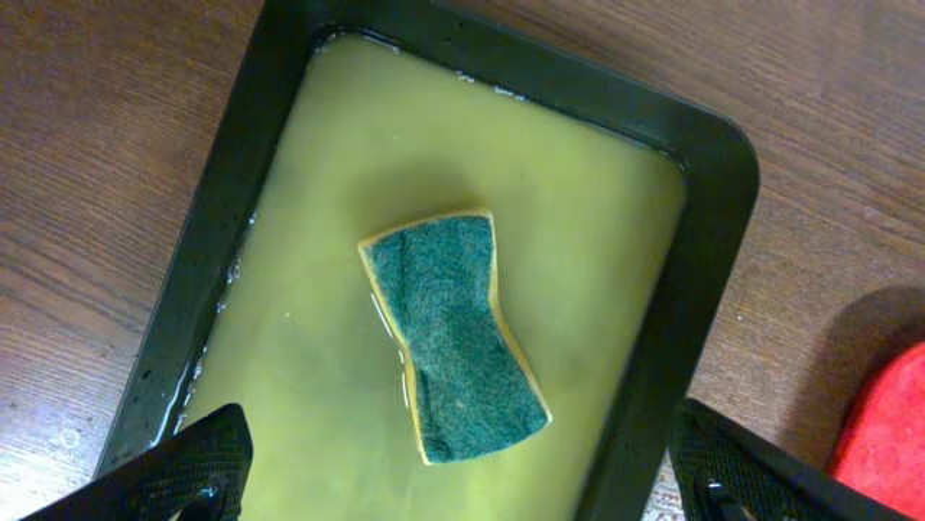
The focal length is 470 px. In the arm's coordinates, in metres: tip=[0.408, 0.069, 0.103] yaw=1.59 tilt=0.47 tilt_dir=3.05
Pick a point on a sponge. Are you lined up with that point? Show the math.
Sponge: at (477, 404)
Going straight down, the gripper lands at: (448, 356)
Gap right in the image ~ 0.011 m
Gap up in the image ~ -0.017 m
Image right, in the arm's axes = (cos(yaw), sin(yaw)) = (cos(1.59), sin(1.59)) = (-0.019, 1.000)
Image up, in the arm's axes = (-sin(yaw), cos(yaw)) = (-1.000, -0.019)
Move = gap right * image right + gap up * image up = 0.011 * (-0.019, 1.000) + (-0.017) * (-1.000, -0.019) = (0.017, 0.011) m
New position = tip + move = (0.408, 0.069) + (0.017, 0.011) = (0.425, 0.080) m
Length of the move = sqrt(0.017**2 + 0.011**2) = 0.02025 m
Lined up (within 0.02 m)? 0.02025 >= 0.02, so no
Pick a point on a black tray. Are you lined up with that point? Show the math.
Black tray: at (477, 48)
Going straight down, the gripper lands at: (448, 356)
Gap right in the image ~ 0.010 m
Gap up in the image ~ 0.121 m
Image right, in the arm's axes = (cos(yaw), sin(yaw)) = (cos(1.59), sin(1.59)) = (-0.019, 1.000)
Image up, in the arm's axes = (-sin(yaw), cos(yaw)) = (-1.000, -0.019)
Move = gap right * image right + gap up * image up = 0.010 * (-0.019, 1.000) + 0.121 * (-1.000, -0.019) = (-0.121, 0.008) m
New position = tip + move = (0.408, 0.069) + (-0.121, 0.008) = (0.287, 0.077) m
Length of the move = sqrt((-0.121)**2 + 0.008**2) = 0.121 m
Lined up (within 0.02 m)? 0.121 >= 0.02, so no
